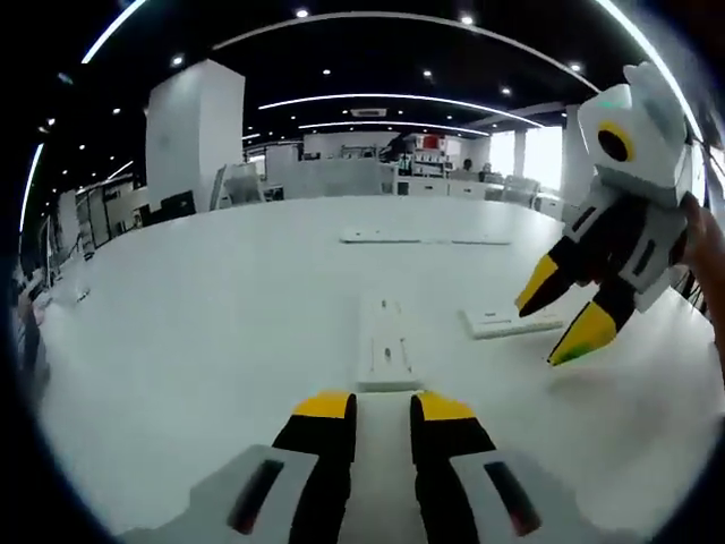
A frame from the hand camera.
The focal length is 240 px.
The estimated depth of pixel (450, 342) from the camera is 0.17 meters.
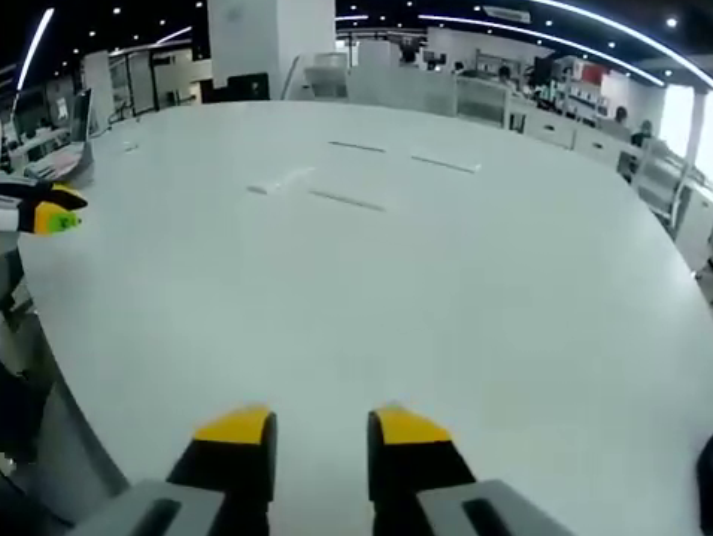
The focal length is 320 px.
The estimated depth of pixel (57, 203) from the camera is 0.21 meters.
